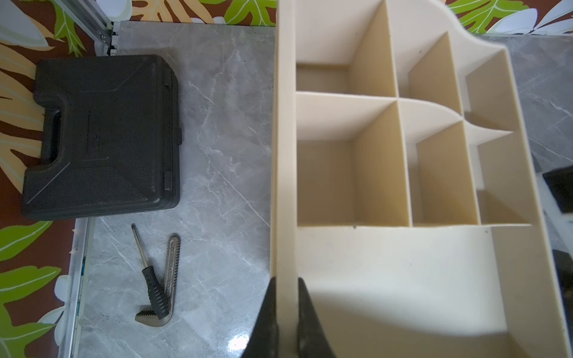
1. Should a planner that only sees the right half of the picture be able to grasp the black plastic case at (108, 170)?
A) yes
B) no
B
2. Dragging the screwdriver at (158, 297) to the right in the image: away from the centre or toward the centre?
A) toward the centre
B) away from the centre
A
